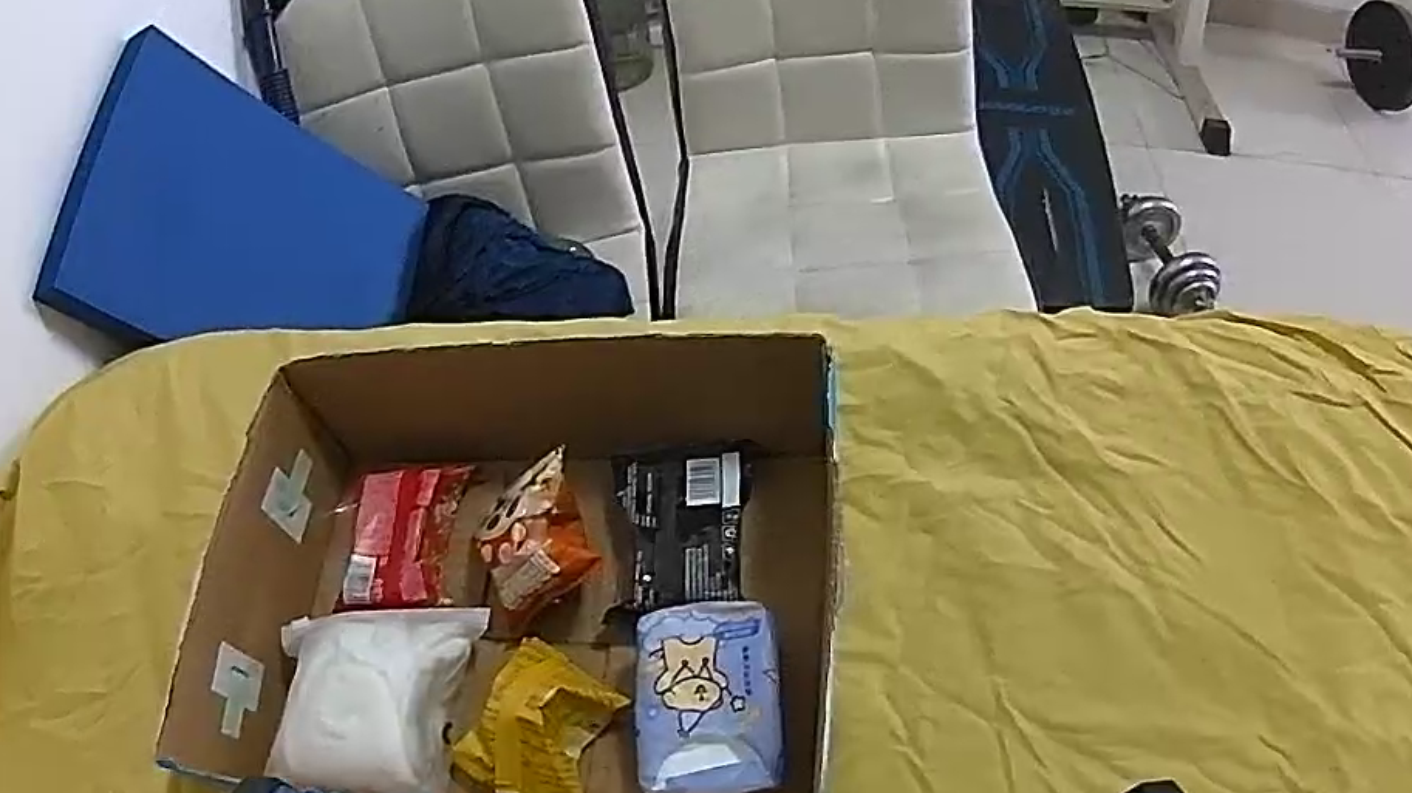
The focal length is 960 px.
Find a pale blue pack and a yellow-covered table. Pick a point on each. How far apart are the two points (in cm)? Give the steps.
Pale blue pack: pixel (709, 693), depth ≈ 45.3 cm
Yellow-covered table: pixel (1177, 673), depth ≈ 47.1 cm
Difference in the image plane ≈ 25.6 cm
Depth difference = 47.1 - 45.3 = 1.8 cm
Total distance = sqrt(difference in the image plane^2 + depth difference^2) = sqrt(25.6^2 + 1.8^2) = 25.7 cm
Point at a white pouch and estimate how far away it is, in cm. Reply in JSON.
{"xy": [378, 702], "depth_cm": 45.7}
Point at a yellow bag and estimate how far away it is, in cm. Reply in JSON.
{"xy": [542, 722], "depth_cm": 45.5}
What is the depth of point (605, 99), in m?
1.00
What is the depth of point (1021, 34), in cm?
163.5
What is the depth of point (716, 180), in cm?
116.9
